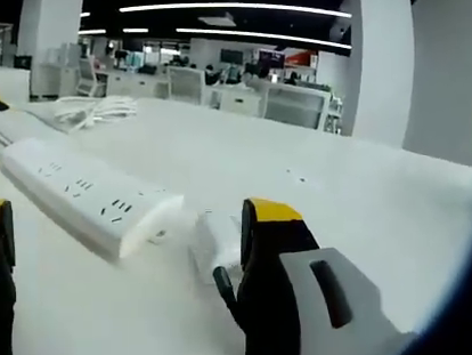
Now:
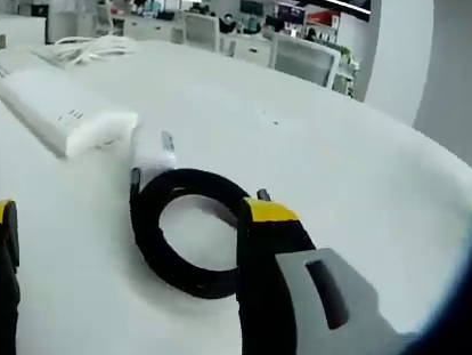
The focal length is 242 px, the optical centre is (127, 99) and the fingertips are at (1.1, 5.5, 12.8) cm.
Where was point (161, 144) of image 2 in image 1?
[238, 237]
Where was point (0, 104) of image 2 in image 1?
[5, 179]
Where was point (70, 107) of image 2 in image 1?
[112, 197]
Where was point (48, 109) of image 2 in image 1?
[81, 196]
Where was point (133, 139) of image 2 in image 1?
[206, 236]
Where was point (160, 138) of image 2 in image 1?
[234, 227]
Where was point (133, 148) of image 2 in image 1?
[211, 244]
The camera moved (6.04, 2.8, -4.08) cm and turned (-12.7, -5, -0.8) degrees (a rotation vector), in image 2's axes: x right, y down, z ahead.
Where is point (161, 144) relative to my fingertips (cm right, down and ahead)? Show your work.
Same point in image 1: (238, 237)
Lens distortion: too large to triangulate
Depth: about 18.0 cm
Right of the camera = (x - centre x) * depth / focal length = (161 - 127) * 18.0 / 242 = 2.5 cm
Down from the camera = (y - centre y) * depth / focal length = (144 - 99) * 18.0 / 242 = 3.3 cm
From the fingertips = (right, down, depth) - fingertips = (2.5, 3.3, 18.0) - (1.1, 5.5, 12.8) = (1.4, -2.2, 5.2) cm
Would closing now pinch that exact spot? no
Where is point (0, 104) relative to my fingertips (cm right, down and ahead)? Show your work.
Same point in image 1: (5, 179)
Lens distortion: noticeable, but triangulation still works here
Without the rotation = (5, 179) rotated by (12.7, 5, 0.8) degrees = (35, 119)
Disparity in x = 35 - 0 = 35 px
Pixels from centre = 35 - 127 = -92 px
Depth = (focal length * move right - pixels from centre * move ahead) / disparity = (242 * 6.04 - (-92) * (-4.08)) / 35 = (1461.68 - 375.36) / 35 = 1086.32 / 35 = 31.0 cm
Right of the camera: about -18.1 cm
Down from the camera: about 0.6 cm
From the fingertips = (right, down, depth) - fingertips = (-18.1, 0.6, 31.0) - (1.1, 5.5, 12.8) = (-19.2, -4.9, 18.2) cm
Would closing now pinch that exact spot? no
